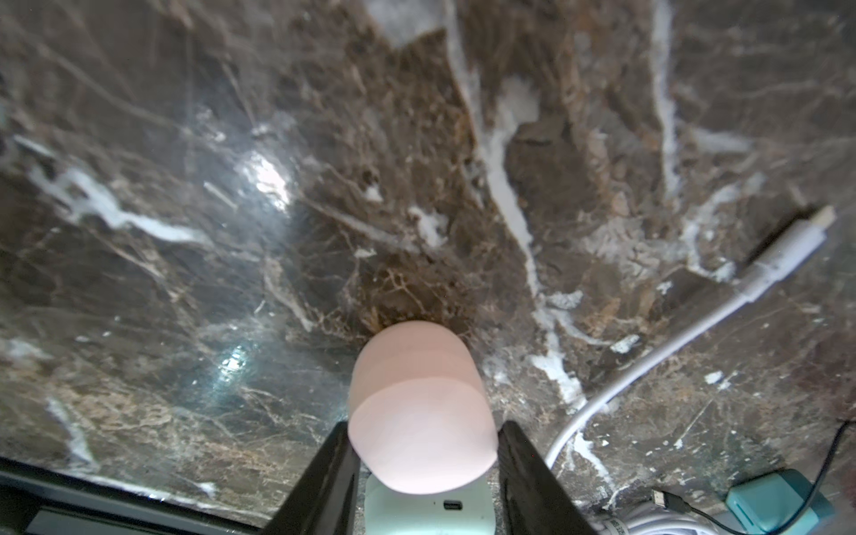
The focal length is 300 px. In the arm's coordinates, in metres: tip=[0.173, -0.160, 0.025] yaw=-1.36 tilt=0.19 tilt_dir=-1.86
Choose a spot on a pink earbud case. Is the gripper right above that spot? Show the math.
Pink earbud case: pixel (418, 408)
Where the gripper would land: (424, 436)
Gap right in the image ≈ -0.002 m
Gap up in the image ≈ 0.023 m
Image right, in the arm's axes = (cos(yaw), sin(yaw)) = (cos(-1.36), sin(-1.36)) = (0.209, -0.978)
Image up, in the arm's axes = (-sin(yaw), cos(yaw)) = (0.978, 0.209)
Move = gap right · image right + gap up · image up = -0.002 · (0.209, -0.978) + 0.023 · (0.978, 0.209) = (0.022, 0.007) m
New position = tip + move = (0.173, -0.160) + (0.022, 0.007) = (0.195, -0.153) m
Distance to move = √(0.022² + 0.007²) = 0.023 m
Lined up (within 0.02 m)? 0.023 ≥ 0.02, so no
